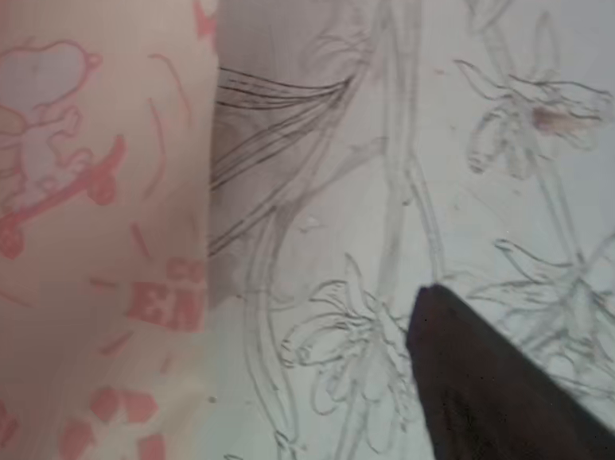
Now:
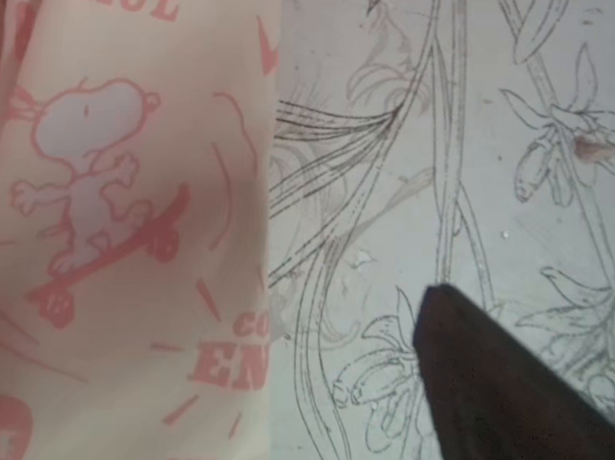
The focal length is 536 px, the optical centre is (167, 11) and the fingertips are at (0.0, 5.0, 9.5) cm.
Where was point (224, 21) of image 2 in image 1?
out of view
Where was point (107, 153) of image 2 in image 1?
[54, 107]
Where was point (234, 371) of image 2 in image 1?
[167, 312]
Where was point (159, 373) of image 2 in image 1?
[97, 306]
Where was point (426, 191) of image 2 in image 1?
[376, 159]
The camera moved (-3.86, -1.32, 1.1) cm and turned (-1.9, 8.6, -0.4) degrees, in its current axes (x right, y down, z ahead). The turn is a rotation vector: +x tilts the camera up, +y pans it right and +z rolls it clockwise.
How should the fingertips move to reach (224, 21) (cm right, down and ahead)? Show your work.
Match in image 1: out of view, so can't triangulate
Depth ≈ 14.0 cm
Right of the camera = (x − centre x) × depth ÷ focal length = (224 − 167) × 14.0 ÷ 536 = 1.5 cm
Down from the camera = (y − centre y) × depth ÷ focal length = (21 − 11) × 14.0 ÷ 536 = 0.3 cm
From the fingertips = (right, down, depth) − fingertips = (1.5, 0.3, 14.0) − (0.0, 5.0, 9.5) = (1.5, -4.7, 4.5) cm
Between the fingers? no
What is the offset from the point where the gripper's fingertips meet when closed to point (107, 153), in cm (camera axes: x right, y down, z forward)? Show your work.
Match in image 1: (54, 107)
Lens distortion: small
Without the rotation = (54, 107) rotated by (1.9, -8.6, 0.4) degrees = (-33, 91)
Disparity in x = -33 − 107 = -140 px
Pixels from centre = -33 − 167 = -200 px
Depth = (focal length × move right − pixels from centre × move ahead) ÷ disparity = (536 × (-3.86) − (-200) × 1.1) ÷ (-140) = (-2068.96 − (-220)) ÷ (-140) = -1848.96 ÷ (-140) = 13.2 cm
Right of the camera ≈ -1.5 cm
Down from the camera ≈ 3.3 cm
From the fingertips = (right, down, depth) − fingertips = (-1.5, 3.3, 13.2) − (0.0, 5.0, 9.5) = (-1.5, -1.7, 3.7) cm
Between the fingers? no
